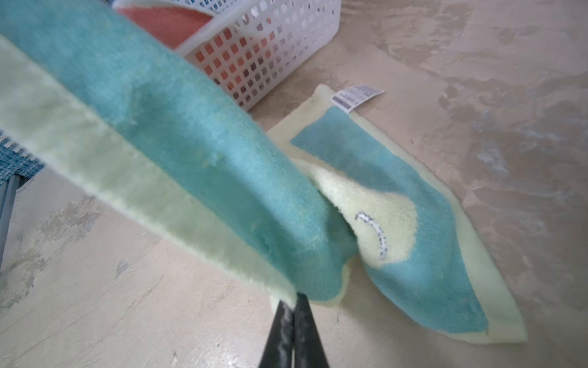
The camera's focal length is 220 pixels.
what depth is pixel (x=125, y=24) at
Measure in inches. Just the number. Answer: 2.5
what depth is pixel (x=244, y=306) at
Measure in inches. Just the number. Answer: 6.6
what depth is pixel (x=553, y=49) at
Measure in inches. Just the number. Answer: 7.2
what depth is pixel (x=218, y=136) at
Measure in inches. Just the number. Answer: 3.1
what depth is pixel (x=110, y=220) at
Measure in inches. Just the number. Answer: 11.0
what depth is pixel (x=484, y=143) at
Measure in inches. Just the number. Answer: 6.5
